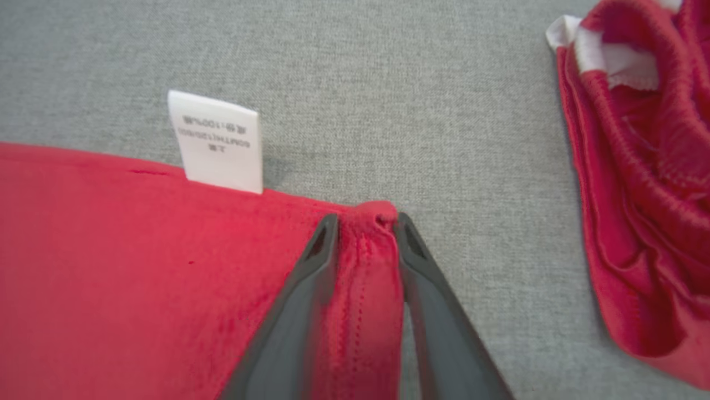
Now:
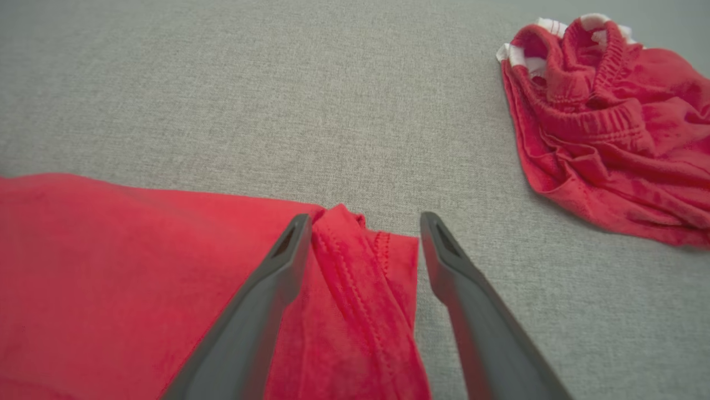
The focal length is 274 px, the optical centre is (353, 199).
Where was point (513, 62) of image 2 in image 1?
[585, 63]
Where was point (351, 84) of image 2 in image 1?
[293, 131]
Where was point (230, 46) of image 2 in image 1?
[94, 73]
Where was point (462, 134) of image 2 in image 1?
[488, 220]
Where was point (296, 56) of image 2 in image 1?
[199, 80]
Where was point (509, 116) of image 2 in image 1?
[570, 167]
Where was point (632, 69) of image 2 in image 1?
out of view
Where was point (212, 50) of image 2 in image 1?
[67, 86]
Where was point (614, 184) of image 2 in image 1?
out of view
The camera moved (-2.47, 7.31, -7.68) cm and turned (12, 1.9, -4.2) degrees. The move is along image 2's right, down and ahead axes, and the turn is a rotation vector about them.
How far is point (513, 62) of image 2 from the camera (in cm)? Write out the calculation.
Same point in image 1: (585, 63)
Lens distortion: too large to triangulate
Estimated depth ≈ 18.9 cm
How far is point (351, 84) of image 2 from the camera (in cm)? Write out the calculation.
Same point in image 1: (293, 131)
Lens distortion: small
Corrected for the turn = (293, 131) rotated by (-12, -1.9, 4.2) degrees = (288, 185)
Disparity in y = 185 - 84 = 101 px
Pixels from centre = 185 - 199 = -14 px
Depth = (focal length · move down - pixels from centre · move ahead) / disparity = (274 · 7.31 - (-14) · (-7.68)) / 101 = (2002.94 - 107.52) / 101 = 1895.42 / 101 = 18.8 cm
